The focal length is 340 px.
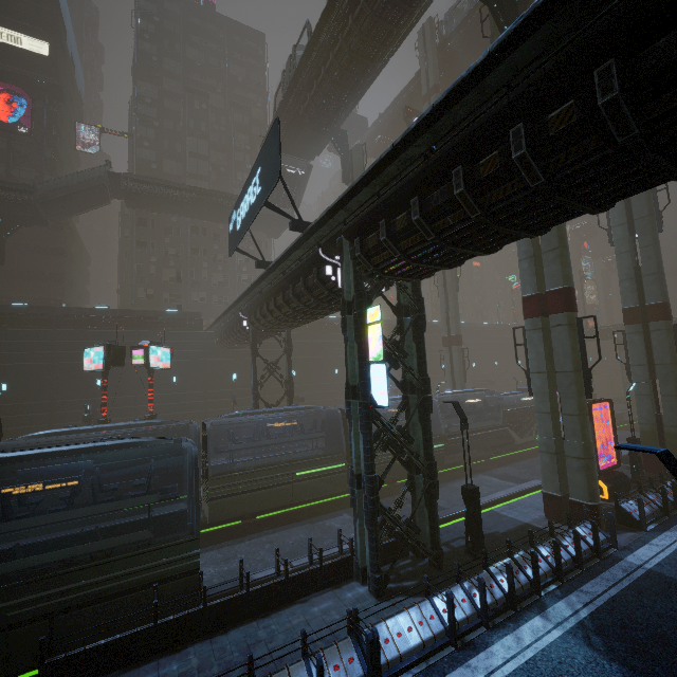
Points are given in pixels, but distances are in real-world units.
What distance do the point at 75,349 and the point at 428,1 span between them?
120 feet

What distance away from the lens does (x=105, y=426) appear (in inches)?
632

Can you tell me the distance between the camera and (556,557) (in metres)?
10.9

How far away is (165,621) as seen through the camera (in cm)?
896

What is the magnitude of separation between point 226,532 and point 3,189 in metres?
33.8

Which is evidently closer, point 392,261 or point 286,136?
point 392,261

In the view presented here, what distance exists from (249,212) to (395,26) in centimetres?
1752

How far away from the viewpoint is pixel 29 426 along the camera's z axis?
27.2 m

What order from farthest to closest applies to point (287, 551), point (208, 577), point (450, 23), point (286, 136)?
point (450, 23)
point (286, 136)
point (287, 551)
point (208, 577)

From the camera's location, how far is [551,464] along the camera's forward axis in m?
15.1

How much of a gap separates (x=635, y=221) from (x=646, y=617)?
21566 mm

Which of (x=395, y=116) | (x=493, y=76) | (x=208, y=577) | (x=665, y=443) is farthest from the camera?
(x=395, y=116)

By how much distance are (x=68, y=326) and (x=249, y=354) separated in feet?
51.8

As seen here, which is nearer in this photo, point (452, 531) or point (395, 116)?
point (452, 531)

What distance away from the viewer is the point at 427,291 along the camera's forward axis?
6425 cm

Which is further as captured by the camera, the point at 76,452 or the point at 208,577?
the point at 208,577

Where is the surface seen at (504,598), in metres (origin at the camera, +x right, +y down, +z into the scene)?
(4.81, 7.55, 9.84)

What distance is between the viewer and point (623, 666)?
25.5ft

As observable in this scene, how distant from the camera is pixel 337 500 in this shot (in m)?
21.4

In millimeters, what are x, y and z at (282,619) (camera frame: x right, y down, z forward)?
(-1612, 8154, 9828)

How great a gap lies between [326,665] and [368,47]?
98.5ft

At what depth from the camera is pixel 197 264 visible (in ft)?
145

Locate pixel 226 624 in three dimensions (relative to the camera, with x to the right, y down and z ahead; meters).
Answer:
(-3.17, 8.14, 9.62)
